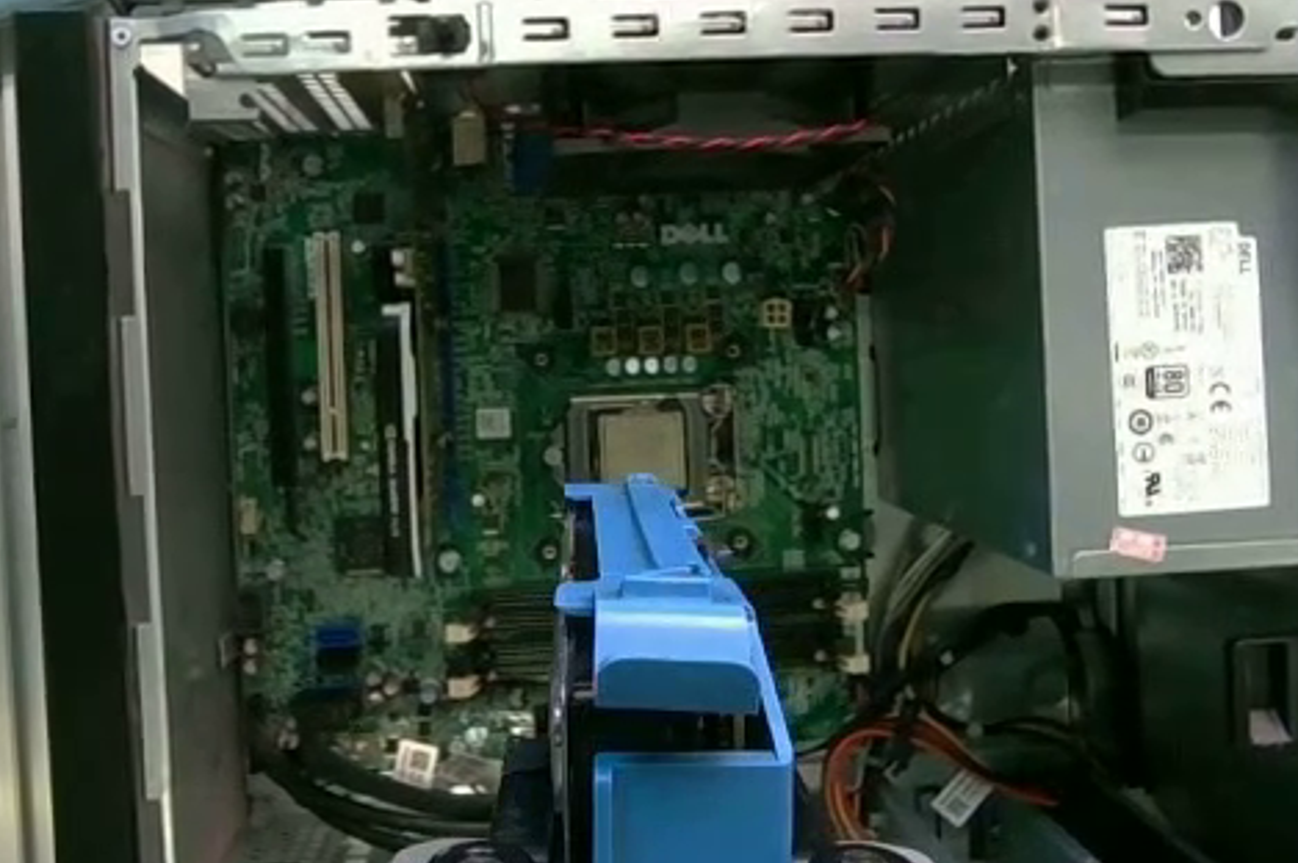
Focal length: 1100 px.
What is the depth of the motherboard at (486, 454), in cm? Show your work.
Real span ≈ 24.4 cm
Edge pixels: (232, 466), (866, 437)
Span in the image = sqrt((866 - 232)^2 + (466 - 437)^2) = 635 px
Distance = focal length * real span / span in the image = 1100 * 24.4 / 635 = 42.3 cm
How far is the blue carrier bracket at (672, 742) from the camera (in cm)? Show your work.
Real span ≈ 2.0 cm
Edge pixels: (595, 750), (786, 732)
Span in the image = sqrt((786 - 595)^2 + (750 - 732)^2) = 192 px
Distance = focal length * real span / span in the image = 1100 * 2.0 / 192 = 11.5 cm
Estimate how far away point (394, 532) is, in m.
0.350
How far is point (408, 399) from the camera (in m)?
0.350
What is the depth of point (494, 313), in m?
0.421
